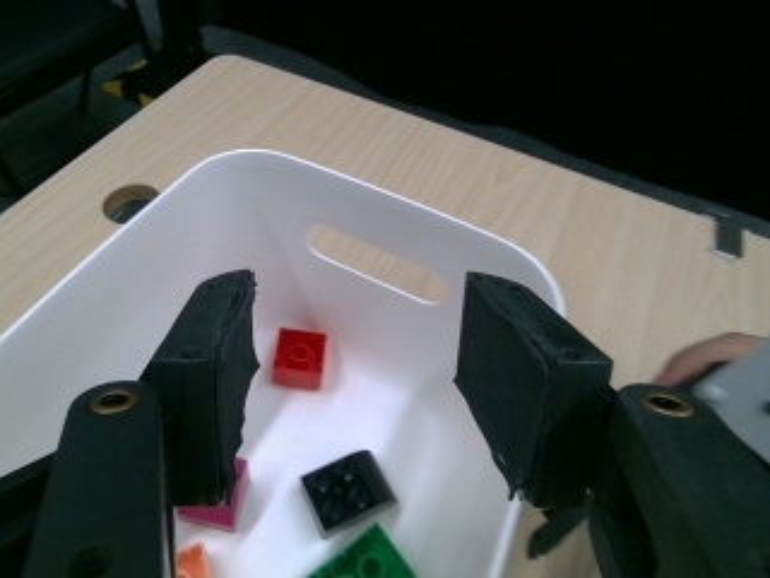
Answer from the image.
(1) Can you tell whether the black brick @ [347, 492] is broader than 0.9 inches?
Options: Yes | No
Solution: Yes
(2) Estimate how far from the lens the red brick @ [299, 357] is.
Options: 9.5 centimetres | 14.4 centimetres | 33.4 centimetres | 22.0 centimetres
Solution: 33.4 centimetres
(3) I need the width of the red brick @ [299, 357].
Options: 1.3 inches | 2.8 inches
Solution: 1.3 inches
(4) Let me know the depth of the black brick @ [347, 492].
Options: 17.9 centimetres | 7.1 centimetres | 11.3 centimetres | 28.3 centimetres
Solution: 28.3 centimetres
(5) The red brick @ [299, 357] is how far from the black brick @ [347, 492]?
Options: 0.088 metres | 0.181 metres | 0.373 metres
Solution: 0.088 metres
